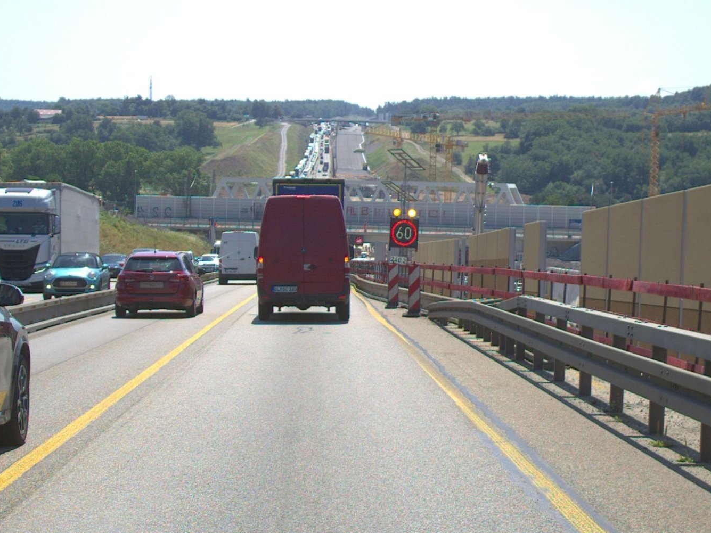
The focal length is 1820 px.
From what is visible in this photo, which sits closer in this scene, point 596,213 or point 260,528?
point 260,528

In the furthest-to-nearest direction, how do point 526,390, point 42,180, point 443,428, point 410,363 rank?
point 42,180
point 410,363
point 526,390
point 443,428

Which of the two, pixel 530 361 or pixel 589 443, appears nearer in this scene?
pixel 589 443

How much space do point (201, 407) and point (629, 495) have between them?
662cm

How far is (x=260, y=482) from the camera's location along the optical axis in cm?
1180

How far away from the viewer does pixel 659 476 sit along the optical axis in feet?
40.7

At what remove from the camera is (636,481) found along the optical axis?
39.9 ft

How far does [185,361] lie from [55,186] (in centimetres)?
4494

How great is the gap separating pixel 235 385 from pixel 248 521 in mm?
10009

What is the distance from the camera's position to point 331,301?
1471 inches

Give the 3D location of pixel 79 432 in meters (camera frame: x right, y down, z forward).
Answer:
(-2.24, 1.34, 14.77)

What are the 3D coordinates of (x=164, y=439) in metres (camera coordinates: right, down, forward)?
(-1.51, 1.36, 14.42)

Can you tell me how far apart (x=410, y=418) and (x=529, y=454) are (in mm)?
2868

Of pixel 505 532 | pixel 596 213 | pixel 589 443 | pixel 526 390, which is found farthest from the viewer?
pixel 596 213

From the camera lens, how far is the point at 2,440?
1304cm

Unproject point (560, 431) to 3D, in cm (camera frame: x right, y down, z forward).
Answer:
(173, 138, 1538)

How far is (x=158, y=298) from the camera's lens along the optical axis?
129ft

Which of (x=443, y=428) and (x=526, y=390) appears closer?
(x=443, y=428)

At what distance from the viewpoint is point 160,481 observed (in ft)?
39.0

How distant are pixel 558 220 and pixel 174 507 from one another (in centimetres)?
5368

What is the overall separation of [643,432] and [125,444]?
4.47 meters

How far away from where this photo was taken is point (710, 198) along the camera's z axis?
37.7 metres

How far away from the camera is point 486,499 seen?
11221 millimetres
